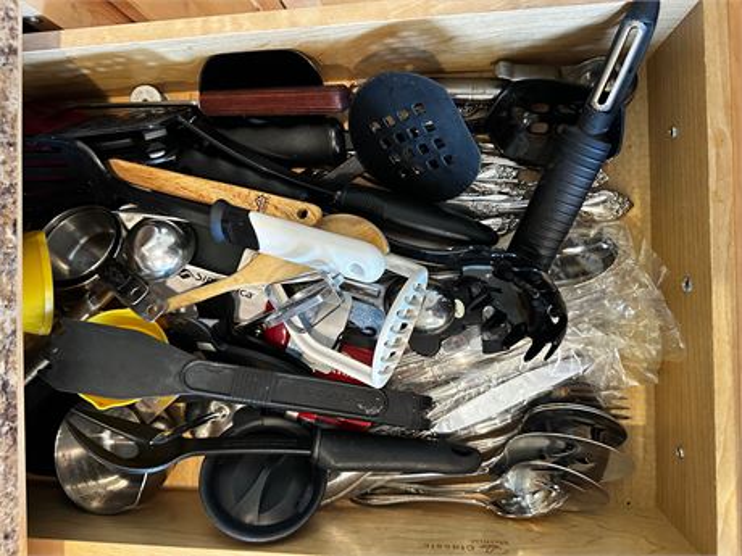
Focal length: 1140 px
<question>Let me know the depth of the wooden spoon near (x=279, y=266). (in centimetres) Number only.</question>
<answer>83.2</answer>
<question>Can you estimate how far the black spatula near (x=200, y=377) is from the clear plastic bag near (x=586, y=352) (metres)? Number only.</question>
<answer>0.297</answer>
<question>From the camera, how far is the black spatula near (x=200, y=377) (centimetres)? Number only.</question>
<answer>83.1</answer>
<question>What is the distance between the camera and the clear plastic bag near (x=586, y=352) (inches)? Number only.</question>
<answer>34.9</answer>
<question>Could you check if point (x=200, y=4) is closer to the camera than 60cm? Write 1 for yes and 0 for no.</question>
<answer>0</answer>
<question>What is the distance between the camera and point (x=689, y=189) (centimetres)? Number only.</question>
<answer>82.6</answer>
